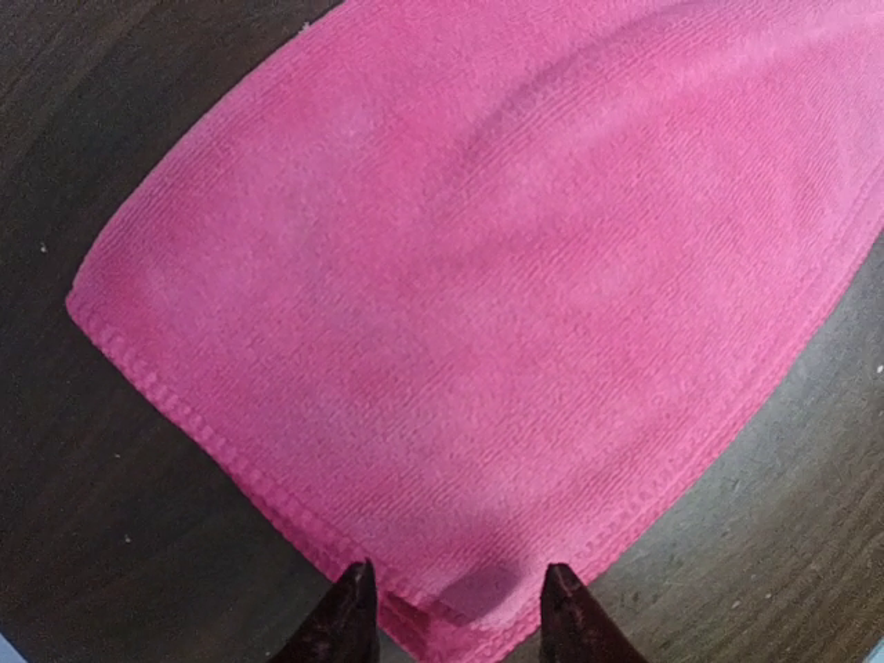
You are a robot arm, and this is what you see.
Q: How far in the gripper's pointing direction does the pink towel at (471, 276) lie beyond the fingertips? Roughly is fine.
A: 3 cm
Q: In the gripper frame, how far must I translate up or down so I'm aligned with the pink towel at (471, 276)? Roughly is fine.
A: 6 cm up
